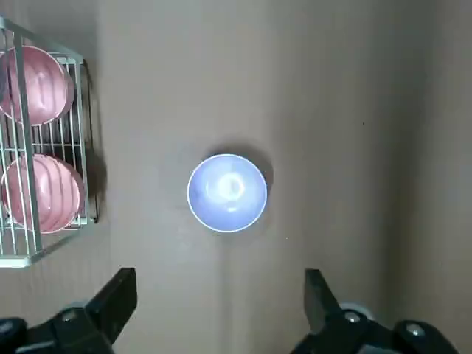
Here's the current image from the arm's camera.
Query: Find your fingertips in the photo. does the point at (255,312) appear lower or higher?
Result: lower
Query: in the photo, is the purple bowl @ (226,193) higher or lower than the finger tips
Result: higher
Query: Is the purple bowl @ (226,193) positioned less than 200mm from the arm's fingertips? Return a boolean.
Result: false
